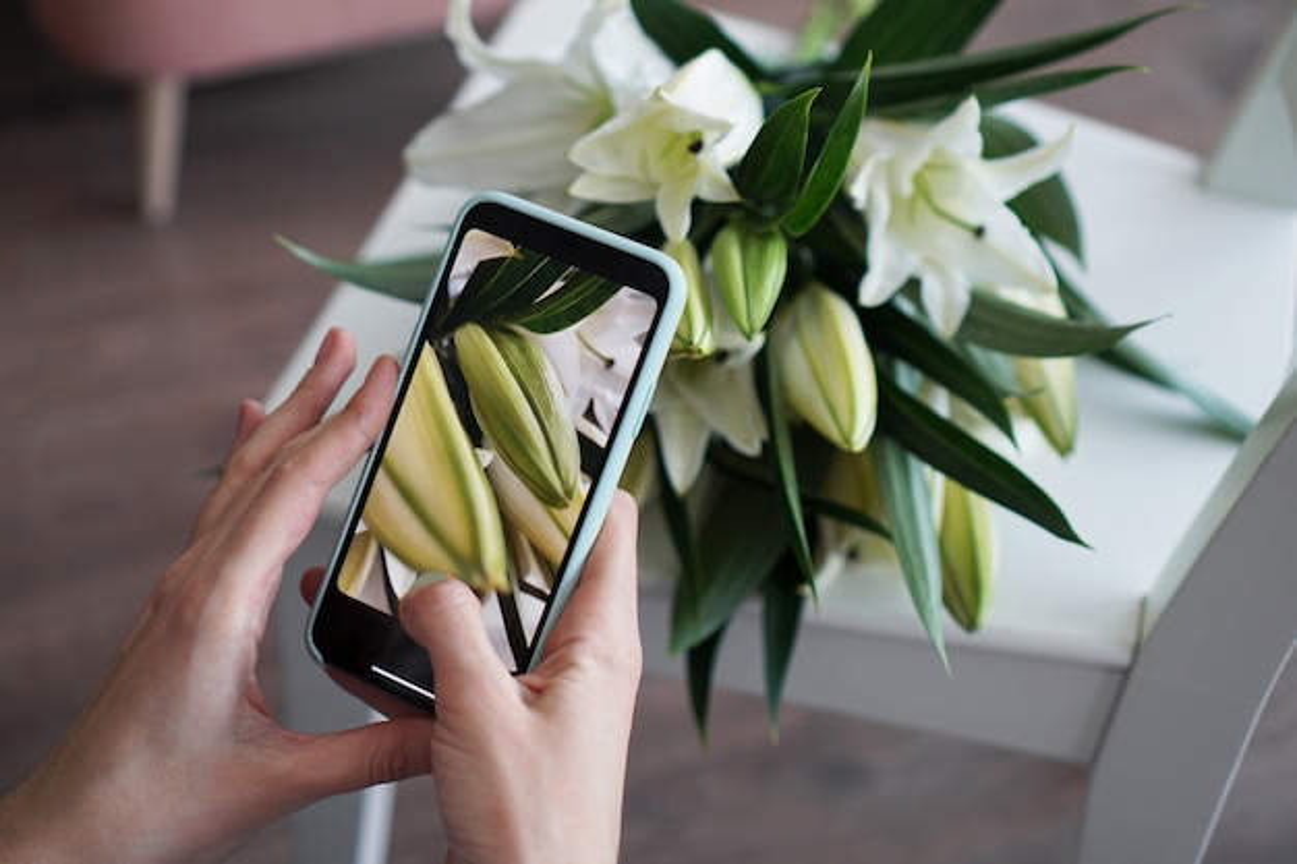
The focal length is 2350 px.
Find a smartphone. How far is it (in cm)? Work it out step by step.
Pixel: (498, 438)
Edges: (382, 686), (597, 231)
Span in the image = √((597 − 382)² + (686 − 231)²) = 503 px
True span ≈ 14.0 cm
Depth = focal length × true span / span in the image = 2350 × 14.0 / 503 = 65.4 cm
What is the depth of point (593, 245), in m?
0.636
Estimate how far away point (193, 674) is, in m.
0.612
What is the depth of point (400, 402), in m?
0.670
